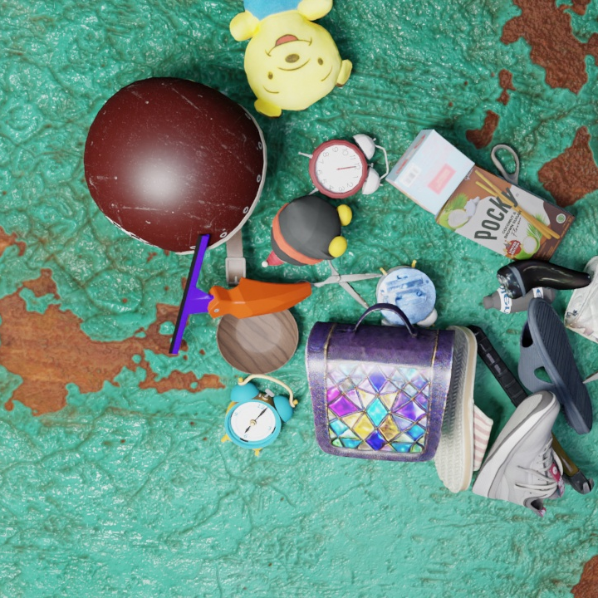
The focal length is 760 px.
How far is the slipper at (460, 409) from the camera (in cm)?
118.3
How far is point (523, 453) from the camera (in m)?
1.105
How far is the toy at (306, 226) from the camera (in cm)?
108.9
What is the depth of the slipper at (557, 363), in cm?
119.7
